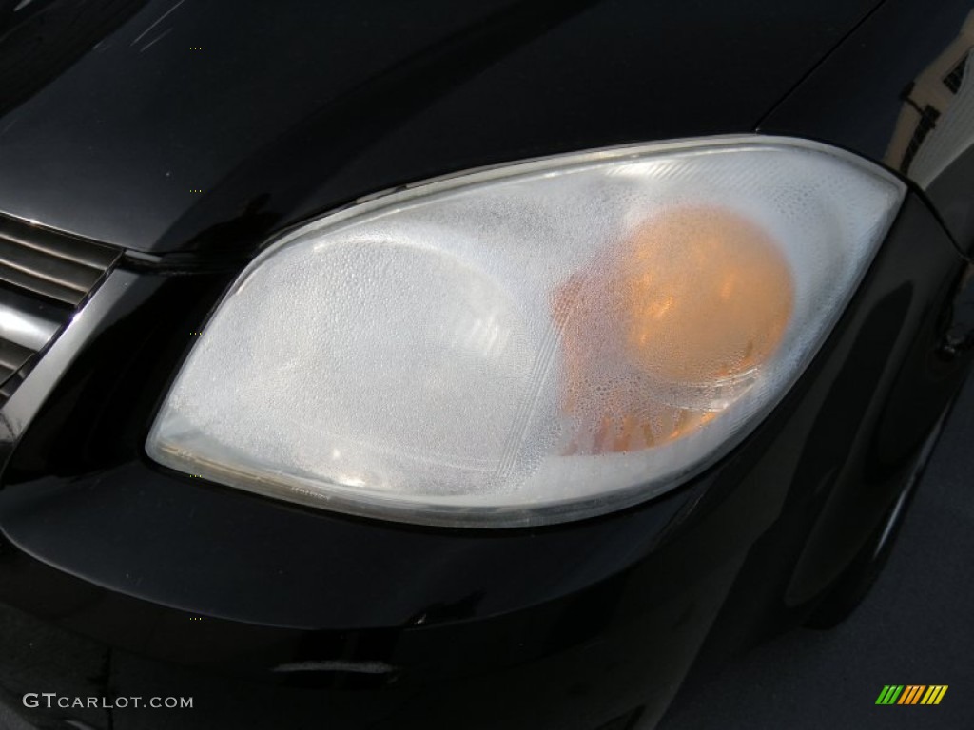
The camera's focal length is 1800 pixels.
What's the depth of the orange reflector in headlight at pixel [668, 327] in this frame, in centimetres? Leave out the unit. 99.2
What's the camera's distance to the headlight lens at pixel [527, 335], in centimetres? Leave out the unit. 98.5
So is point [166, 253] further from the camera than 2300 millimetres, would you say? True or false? false
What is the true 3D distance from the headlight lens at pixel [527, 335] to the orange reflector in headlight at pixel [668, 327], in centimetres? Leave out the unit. 7.8
